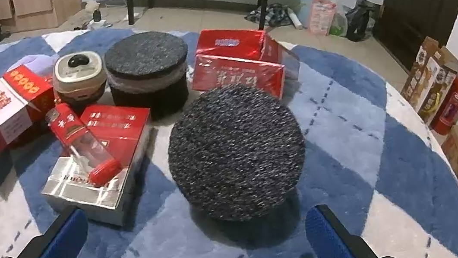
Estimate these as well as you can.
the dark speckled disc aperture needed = 73 millimeters
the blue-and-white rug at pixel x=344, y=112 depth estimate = 237 millimeters
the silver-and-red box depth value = 201 millimeters
